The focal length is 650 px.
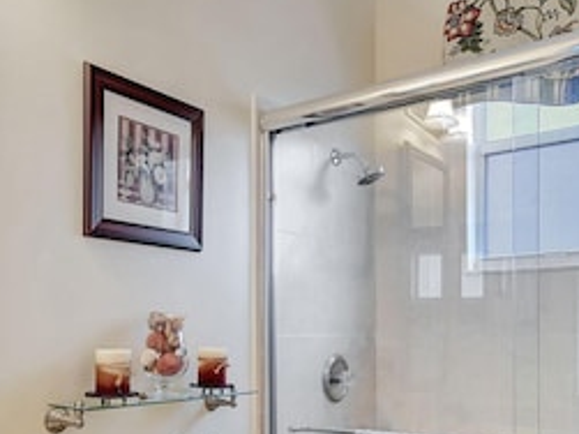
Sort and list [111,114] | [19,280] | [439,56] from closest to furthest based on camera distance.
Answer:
[19,280] → [111,114] → [439,56]

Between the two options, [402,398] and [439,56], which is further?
[439,56]

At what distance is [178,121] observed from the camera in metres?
1.65

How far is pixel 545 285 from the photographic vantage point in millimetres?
1851

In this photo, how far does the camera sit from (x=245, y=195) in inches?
73.4

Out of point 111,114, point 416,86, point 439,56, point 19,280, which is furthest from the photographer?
point 439,56

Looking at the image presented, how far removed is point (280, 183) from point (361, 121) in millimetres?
301

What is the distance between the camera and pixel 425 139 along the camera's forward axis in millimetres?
1922

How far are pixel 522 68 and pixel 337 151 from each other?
0.58 meters

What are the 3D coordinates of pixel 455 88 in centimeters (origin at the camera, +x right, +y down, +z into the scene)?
(43, -32, 176)

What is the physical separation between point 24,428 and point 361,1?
77.2 inches

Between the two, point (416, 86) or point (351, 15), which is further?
point (351, 15)

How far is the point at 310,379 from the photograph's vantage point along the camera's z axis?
1.92 metres

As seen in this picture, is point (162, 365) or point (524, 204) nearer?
point (162, 365)

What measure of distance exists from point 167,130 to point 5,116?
16.7 inches

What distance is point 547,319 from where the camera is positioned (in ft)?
6.05

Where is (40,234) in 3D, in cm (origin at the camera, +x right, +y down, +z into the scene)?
(-49, 4, 128)

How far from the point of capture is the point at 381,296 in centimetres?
200

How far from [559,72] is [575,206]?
0.43 metres

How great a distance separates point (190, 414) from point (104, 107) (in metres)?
0.75

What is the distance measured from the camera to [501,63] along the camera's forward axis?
5.46ft

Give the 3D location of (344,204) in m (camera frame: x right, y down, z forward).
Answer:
(0.17, -0.03, 2.04)

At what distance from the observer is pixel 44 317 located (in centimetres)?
126
